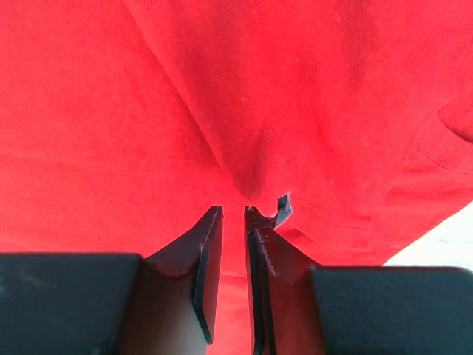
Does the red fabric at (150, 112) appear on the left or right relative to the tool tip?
left
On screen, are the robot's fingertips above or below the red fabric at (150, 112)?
below
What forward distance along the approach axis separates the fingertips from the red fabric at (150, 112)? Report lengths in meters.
0.041
